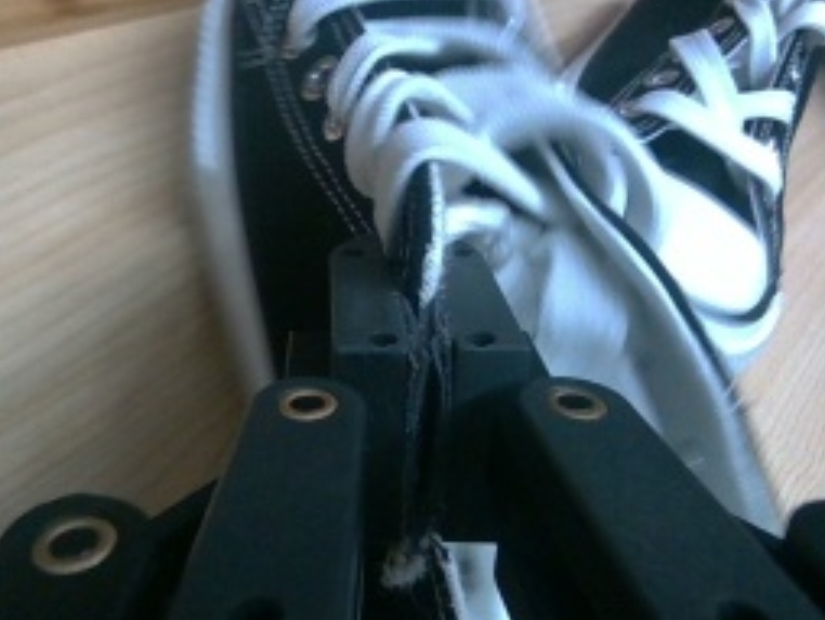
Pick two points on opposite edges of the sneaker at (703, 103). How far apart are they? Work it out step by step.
Actual size ~ 6.9 cm
Edges: (571, 73), (796, 125)
Apparent size = sqrt((796 - 571)**2 + (125 - 73)**2) = 231 px
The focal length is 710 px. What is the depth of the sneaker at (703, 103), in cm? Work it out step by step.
Distance from the camera = focal length * actual size / apparent size = 710 * 6.9 / 231 = 21.2 cm
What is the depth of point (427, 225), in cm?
10.3
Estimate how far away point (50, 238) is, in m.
0.170
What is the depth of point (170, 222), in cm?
18.4
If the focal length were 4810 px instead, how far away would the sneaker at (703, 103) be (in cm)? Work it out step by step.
Distance from the camera = focal length * actual size / apparent size = 4810 * 6.9 / 231 = 143.7 cm
